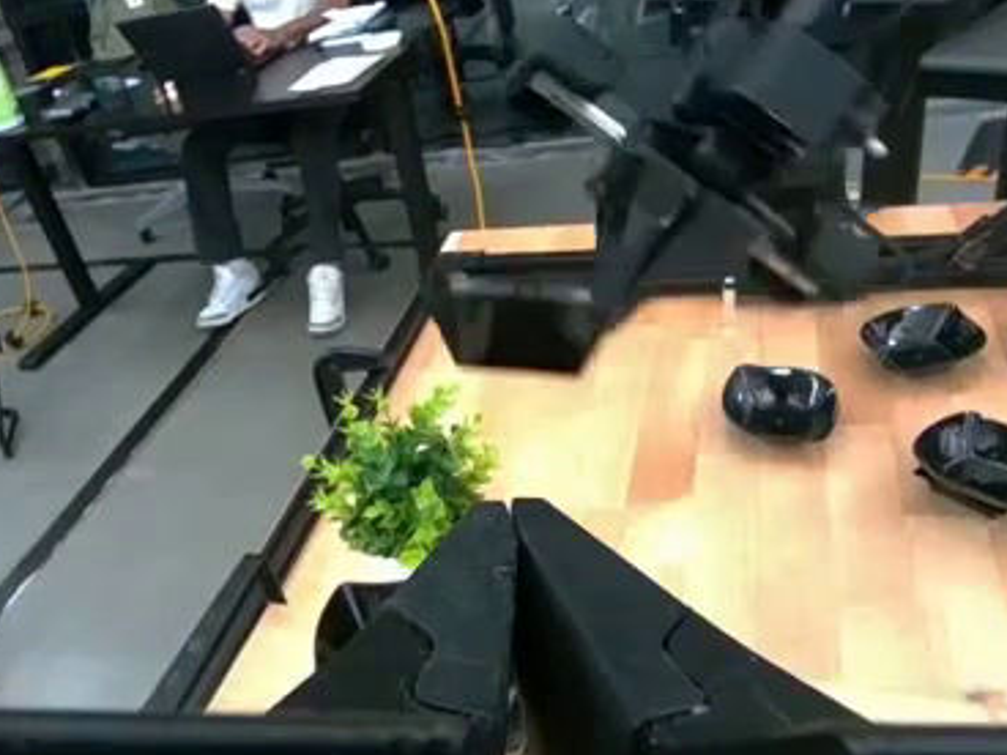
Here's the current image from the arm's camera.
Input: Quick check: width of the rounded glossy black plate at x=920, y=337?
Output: 2.1 in
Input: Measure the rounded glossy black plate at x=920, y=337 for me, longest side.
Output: 3.1 in
